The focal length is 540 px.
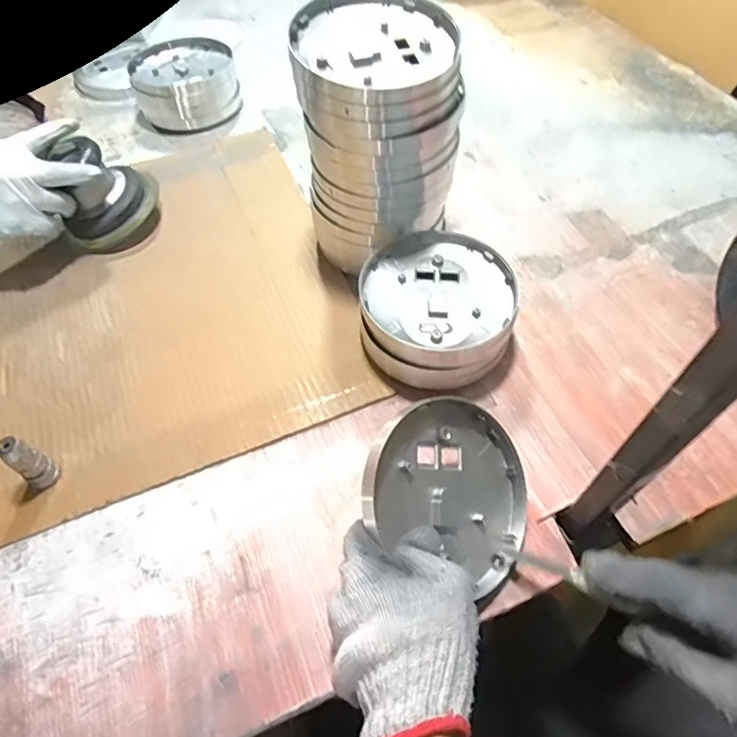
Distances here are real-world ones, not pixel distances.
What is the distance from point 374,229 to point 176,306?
212 millimetres

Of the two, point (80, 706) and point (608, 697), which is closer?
point (80, 706)

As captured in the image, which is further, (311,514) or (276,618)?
(311,514)

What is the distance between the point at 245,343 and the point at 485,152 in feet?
1.288

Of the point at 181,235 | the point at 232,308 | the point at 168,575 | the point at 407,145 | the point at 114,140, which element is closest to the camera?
the point at 168,575

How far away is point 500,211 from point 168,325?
0.381 metres

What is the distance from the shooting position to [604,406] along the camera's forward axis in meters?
0.465

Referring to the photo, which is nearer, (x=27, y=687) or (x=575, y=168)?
(x=27, y=687)

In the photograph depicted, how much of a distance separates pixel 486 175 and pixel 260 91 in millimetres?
354

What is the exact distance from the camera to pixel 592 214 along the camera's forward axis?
1.974 feet

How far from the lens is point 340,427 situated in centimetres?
46.1

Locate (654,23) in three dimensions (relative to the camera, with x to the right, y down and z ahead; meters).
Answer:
(0.446, -0.537, 0.835)

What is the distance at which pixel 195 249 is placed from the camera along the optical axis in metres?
0.583

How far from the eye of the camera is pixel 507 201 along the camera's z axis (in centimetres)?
61.9

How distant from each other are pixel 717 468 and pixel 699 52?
0.701 metres

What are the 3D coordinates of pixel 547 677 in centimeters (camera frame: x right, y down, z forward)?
(20.2, 34.9, 60.6)

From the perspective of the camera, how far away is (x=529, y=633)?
632 mm

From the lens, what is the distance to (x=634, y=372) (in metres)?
0.483

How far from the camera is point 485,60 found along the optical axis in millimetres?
794

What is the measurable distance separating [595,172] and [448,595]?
54.2 cm

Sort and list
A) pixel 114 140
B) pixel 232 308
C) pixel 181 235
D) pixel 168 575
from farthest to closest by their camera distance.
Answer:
pixel 114 140 → pixel 181 235 → pixel 232 308 → pixel 168 575

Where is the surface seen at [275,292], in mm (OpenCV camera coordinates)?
(-95, -77, 550)

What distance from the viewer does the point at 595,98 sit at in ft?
2.382
